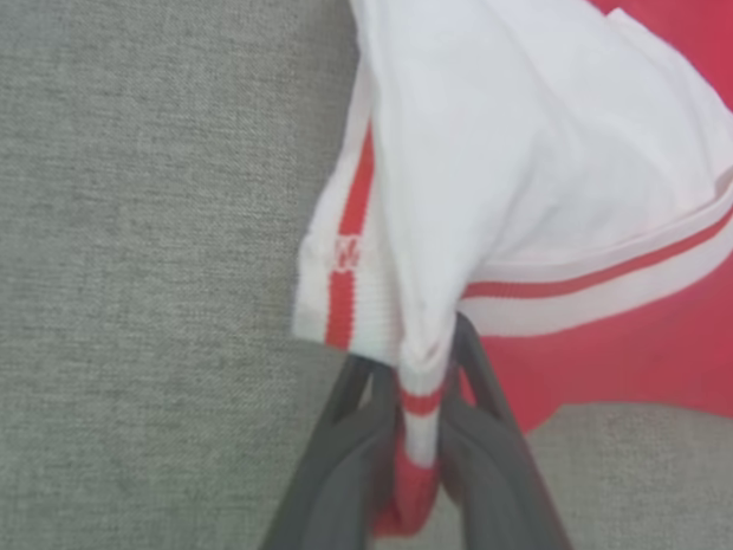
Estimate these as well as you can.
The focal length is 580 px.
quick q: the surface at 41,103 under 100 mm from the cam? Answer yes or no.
No
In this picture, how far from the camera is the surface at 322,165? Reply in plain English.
Close to 171 mm.
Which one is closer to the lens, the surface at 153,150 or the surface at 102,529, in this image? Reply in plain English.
The surface at 102,529 is nearer.
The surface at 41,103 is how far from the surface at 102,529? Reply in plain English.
About 108 mm.
